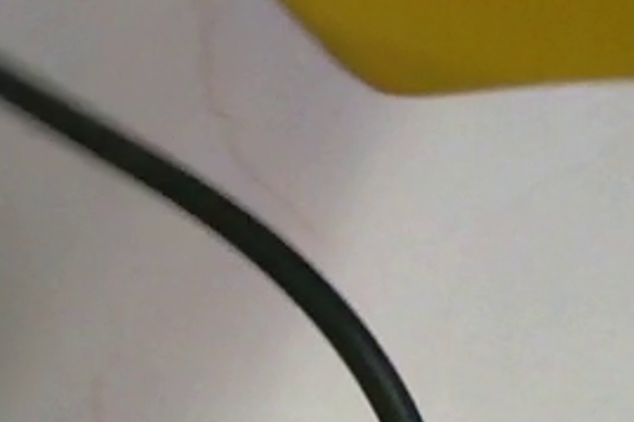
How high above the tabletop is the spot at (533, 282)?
Around 0.0 cm.
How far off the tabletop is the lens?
Around 29.1 cm.
